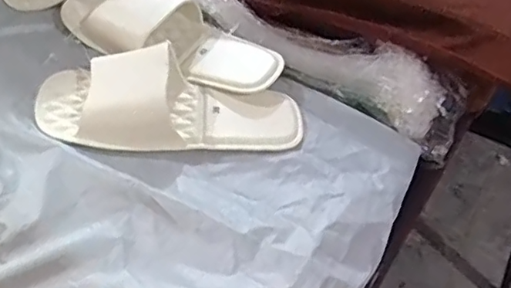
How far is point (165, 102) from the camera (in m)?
0.557
